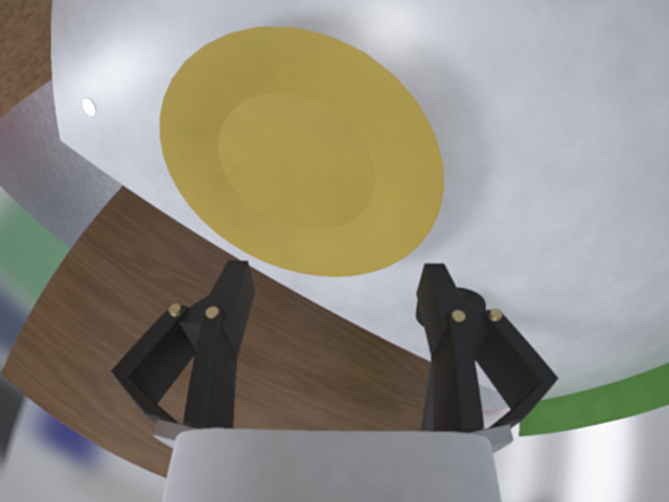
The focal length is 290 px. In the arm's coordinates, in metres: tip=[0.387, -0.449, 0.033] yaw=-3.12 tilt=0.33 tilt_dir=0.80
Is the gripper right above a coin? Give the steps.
Coin: pixel (89, 107)
Going straight down, the gripper lands at: (378, 137)
Offset right in the image ≈ -0.325 m
Offset up in the image ≈ 0.028 m
Image right, in the arm's axes = (cos(yaw), sin(yaw)) = (cos(-3.12), sin(-3.12)) = (-1.000, -0.022)
Image up, in the arm's axes = (-sin(yaw), cos(yaw)) = (0.022, -1.000)
Move = offset right × image right + offset up × image up = -0.325 × (-1.000, -0.022) + 0.028 × (0.022, -1.000) = (0.326, -0.021) m
New position = tip + move = (0.387, -0.449) + (0.326, -0.021) = (0.713, -0.470) m
Distance to move = √(0.326² + (-0.021)²) = 0.327 m
Lined up (within 0.02 m)? 0.327 ≥ 0.02, so no
